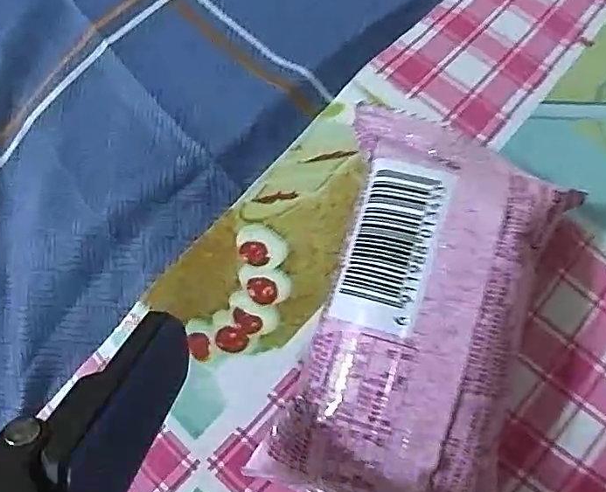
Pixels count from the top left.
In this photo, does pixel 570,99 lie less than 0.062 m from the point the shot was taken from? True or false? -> False.
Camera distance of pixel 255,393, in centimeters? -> Around 14.8 cm.
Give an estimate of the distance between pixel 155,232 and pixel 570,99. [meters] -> Close to 0.141 m.
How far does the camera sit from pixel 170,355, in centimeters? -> Around 10.7 cm.
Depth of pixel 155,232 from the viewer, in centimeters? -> 16.6 cm, roughly.
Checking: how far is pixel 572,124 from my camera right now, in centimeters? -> That's 15.3 cm.
